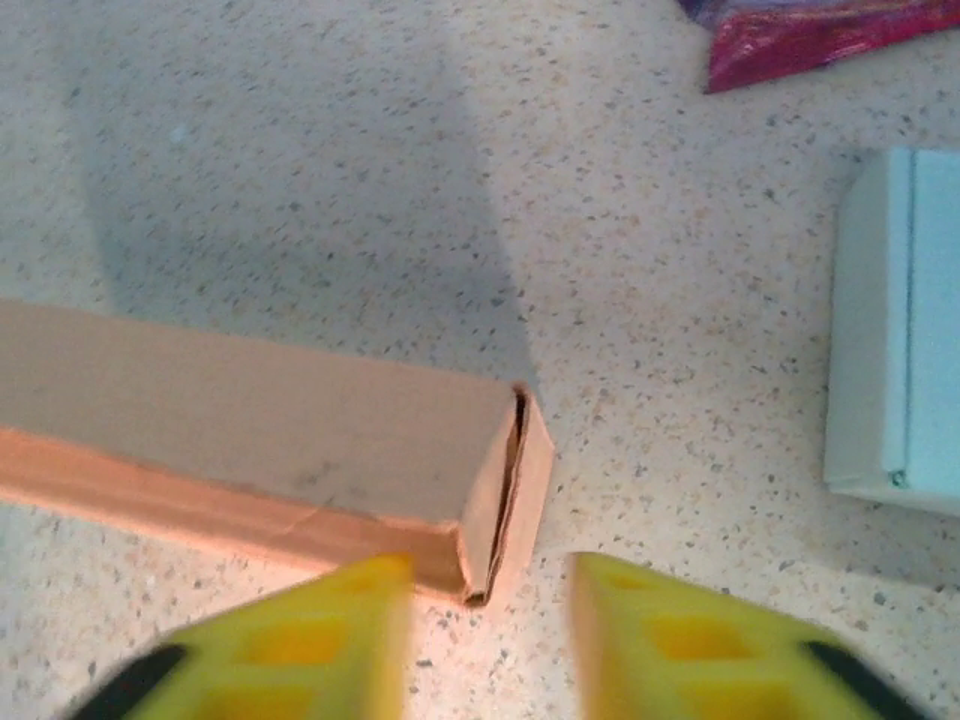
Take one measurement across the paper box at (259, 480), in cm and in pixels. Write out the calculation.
Physical size ≈ 4.5 cm
Endpoints: (247, 553), (283, 345)
Apparent size = √((283 - 247)² + (553 - 345)²) = 211 px
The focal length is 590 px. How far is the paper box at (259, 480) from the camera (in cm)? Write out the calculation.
Depth = focal length · physical size / apparent size = 590 · 4.5 / 211 = 12.6 cm
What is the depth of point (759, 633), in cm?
6.5
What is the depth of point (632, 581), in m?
0.079
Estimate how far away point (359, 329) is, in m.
0.230
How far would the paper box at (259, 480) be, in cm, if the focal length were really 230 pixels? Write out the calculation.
Depth = focal length · physical size / apparent size = 230 · 4.5 / 211 = 4.9 cm
